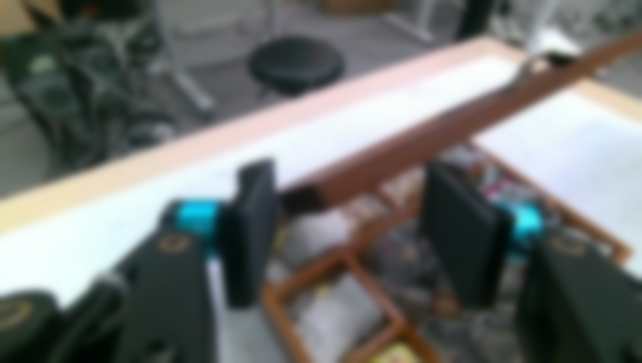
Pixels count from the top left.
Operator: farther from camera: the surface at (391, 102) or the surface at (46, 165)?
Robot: surface at (46, 165)
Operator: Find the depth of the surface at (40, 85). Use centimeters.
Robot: 111.4
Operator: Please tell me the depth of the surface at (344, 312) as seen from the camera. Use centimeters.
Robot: 21.2
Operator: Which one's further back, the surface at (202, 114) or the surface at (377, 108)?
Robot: surface at (202, 114)
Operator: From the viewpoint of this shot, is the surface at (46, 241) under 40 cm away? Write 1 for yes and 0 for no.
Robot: 1
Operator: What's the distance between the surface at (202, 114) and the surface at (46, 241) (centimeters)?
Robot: 134.1
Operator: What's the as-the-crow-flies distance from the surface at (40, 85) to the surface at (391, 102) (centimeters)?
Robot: 125.6
